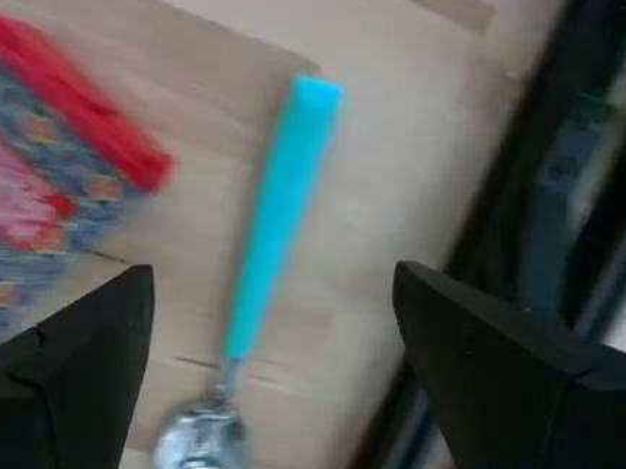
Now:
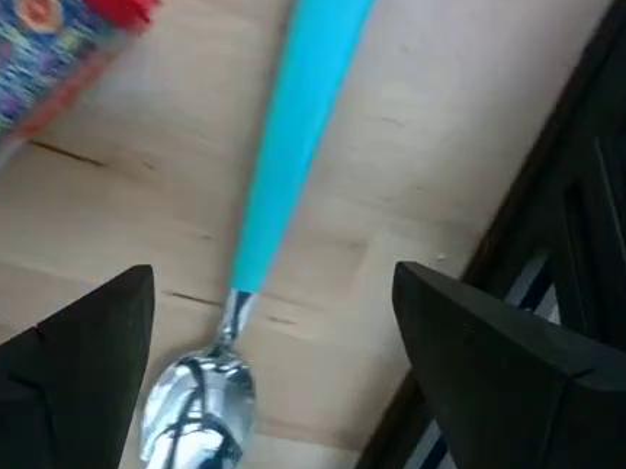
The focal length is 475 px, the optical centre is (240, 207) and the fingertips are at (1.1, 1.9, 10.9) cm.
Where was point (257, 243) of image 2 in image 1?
[245, 318]
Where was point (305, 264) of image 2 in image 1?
[284, 333]
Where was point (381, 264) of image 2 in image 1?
[343, 335]
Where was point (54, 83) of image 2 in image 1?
[109, 228]
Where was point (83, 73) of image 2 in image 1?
[128, 220]
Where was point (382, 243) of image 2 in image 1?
[343, 317]
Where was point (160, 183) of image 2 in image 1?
[172, 274]
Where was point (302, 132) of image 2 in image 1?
[279, 233]
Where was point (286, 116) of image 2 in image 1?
[266, 225]
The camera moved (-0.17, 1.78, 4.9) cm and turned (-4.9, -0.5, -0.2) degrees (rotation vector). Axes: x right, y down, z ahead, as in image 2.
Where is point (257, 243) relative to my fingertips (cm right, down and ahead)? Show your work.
Same point in image 1: (245, 318)
Lens distortion: small
Corrected for the turn = (245, 318) rotated by (4.9, 0.5, 0.2) degrees = (249, 276)
Parallax in y = 276 - 243 = 33 px
Pixels from centre = 276 - 207 = 69 px
Depth = (focal length * move down - pixels from centre * move ahead) / parallax = (475 * 1.78 - 69 * 4.9) / 33 = (845.5 - 338.1) / 33 = 507.4 / 33 = 15.4 cm
Right of the camera = (x - centre x) * depth / focal length = (257 - 240) * 15.4 / 475 = 0.6 cm
Down from the camera = (y - centre y) * depth / focal length = (243 - 207) * 15.4 / 475 = 1.2 cm
Offset = (right, down, depth) - fingertips = (0.6, 1.2, 15.4) - (1.1, 1.9, 10.9) = (-0.5, -0.7, 4.5) cm
Between the fingers? no
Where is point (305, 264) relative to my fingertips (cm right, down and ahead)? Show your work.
Same point in image 1: (284, 333)
Lens distortion: small
Corrected for the turn = (284, 333) rotated by (4.9, 0.5, 0.2) degrees = (287, 291)
Parallax in y = 291 - 264 = 27 px
Pixels from centre = 291 - 207 = 84 px
Depth = (focal length * move down - pixels from centre * move ahead) / parallax = (475 * 1.78 - 84 * 4.9) / 27 = (845.5 - 411.6) / 27 = 433.9 / 27 = 16.1 cm
Right of the camera = (x - centre x) * depth / focal length = (305 - 240) * 16.1 / 475 = 2.2 cm
Down from the camera = (y - centre y) * depth / focal length = (264 - 207) * 16.1 / 475 = 1.9 cm
Offset = (right, down, depth) - fingertips = (2.2, 1.9, 16.1) - (1.1, 1.9, 10.9) = (1.1, 0.0, 5.2) cm
Between the fingers? no
